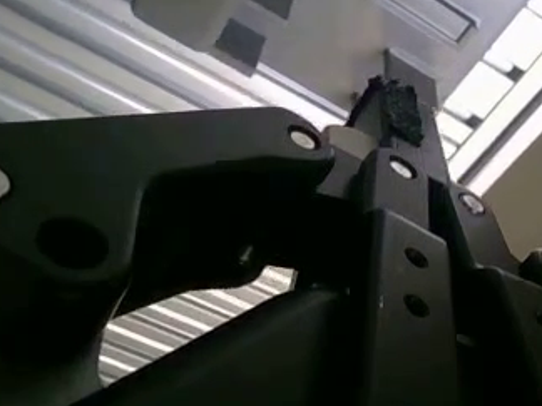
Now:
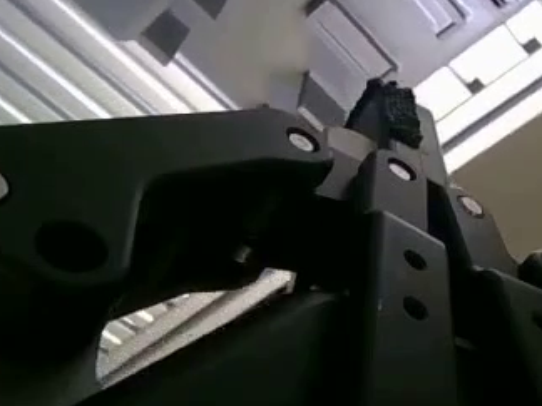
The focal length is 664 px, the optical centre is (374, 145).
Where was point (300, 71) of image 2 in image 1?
[379, 50]
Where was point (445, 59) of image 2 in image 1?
[523, 0]
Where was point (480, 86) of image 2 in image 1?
out of view
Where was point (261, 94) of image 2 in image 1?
[349, 83]
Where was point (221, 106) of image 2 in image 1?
[314, 105]
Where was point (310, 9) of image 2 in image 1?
out of view
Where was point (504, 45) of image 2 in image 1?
out of view
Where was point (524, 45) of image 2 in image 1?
out of view
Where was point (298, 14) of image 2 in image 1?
out of view
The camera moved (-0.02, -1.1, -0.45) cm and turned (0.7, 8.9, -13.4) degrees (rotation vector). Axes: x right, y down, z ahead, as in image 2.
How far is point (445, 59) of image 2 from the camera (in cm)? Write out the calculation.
Same point in image 1: (523, 0)
Lens distortion: small
Without the rotation = (523, 0) rotated by (-0.7, -8.9, 13.4) degrees = (446, 38)
Shift in y = 38 - 59 = -21 px
Pixels from centre = 38 - 145 = -107 px
Depth = (focal length * move down - pixels from centre * move ahead) / shift = (664 * (-1.1) - (-107) * (-0.45)) / (-21) = (-730.4 - 48.15) / (-21) = -778.55 / (-21) = 37.1 cm
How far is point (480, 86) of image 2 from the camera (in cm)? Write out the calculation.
Same point in image 1: out of view, so can't triangulate
Depth: about 39.0 cm
